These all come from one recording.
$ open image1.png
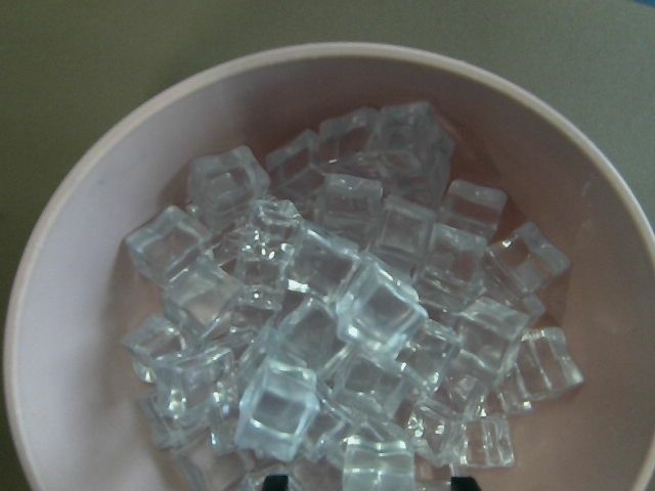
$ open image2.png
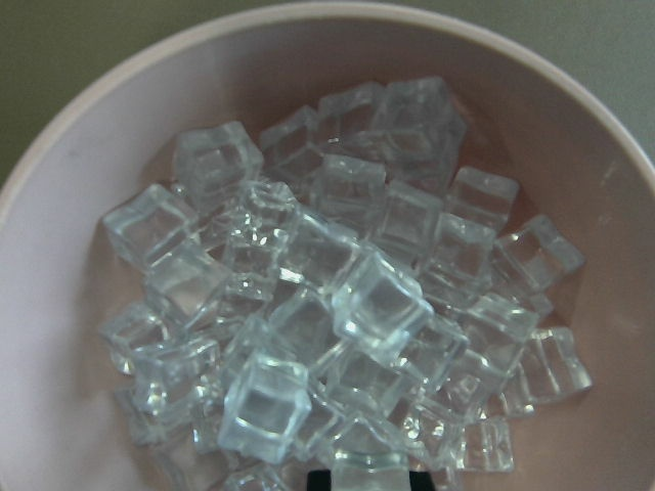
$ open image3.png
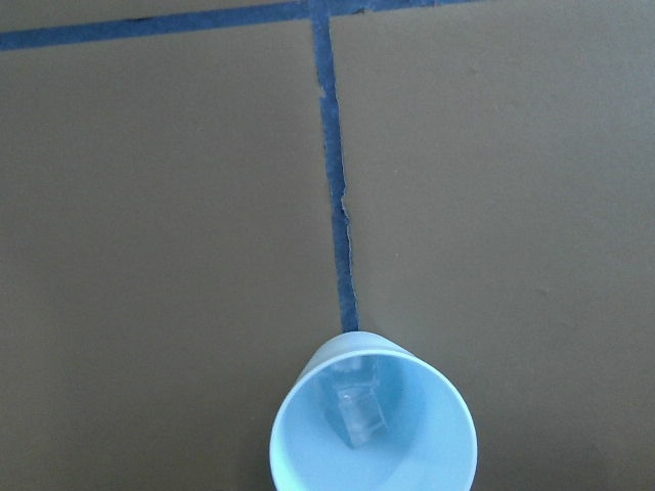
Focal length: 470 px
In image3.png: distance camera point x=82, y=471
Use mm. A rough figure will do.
258 millimetres
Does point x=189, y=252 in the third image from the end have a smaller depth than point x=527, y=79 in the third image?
yes
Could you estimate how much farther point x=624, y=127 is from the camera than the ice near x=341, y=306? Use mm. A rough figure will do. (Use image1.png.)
62 millimetres
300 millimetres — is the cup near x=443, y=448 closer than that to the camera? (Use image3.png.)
yes
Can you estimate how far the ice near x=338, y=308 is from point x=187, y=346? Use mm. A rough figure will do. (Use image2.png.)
59 millimetres
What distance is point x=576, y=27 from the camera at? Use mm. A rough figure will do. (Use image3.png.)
254 millimetres
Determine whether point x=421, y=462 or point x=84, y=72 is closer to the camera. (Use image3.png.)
point x=421, y=462
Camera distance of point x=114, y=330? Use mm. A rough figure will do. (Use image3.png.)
256 millimetres
